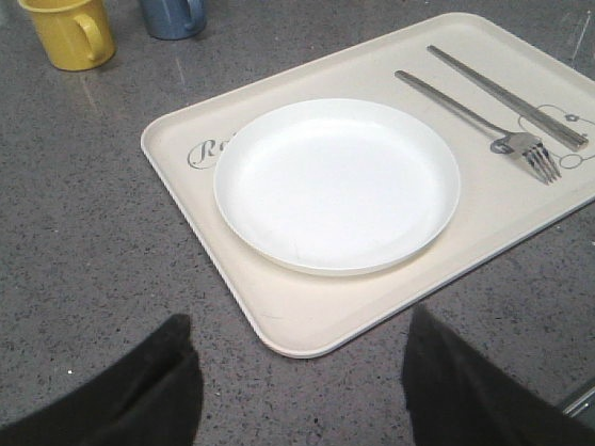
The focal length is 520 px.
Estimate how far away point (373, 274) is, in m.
0.351
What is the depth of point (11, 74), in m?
0.528
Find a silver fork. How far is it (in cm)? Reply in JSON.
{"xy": [520, 143], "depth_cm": 42.7}
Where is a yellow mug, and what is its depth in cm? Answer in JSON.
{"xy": [73, 27], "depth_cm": 48.7}
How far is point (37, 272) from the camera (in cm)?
36.5
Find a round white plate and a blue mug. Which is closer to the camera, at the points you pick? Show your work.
Round white plate: at (338, 187), depth ≈ 40.4 cm
Blue mug: at (170, 18), depth ≈ 53.9 cm
Compare the depths: 40.4 < 53.9
Closer to the camera: round white plate
